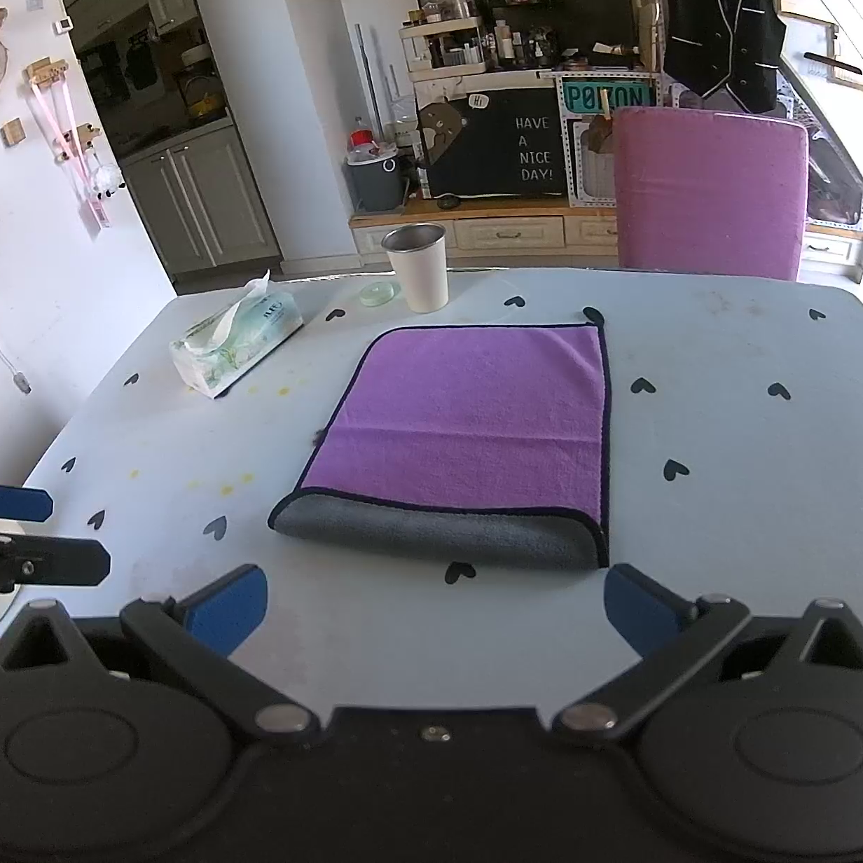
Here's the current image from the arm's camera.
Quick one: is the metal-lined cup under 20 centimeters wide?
yes
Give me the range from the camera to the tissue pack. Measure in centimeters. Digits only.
62
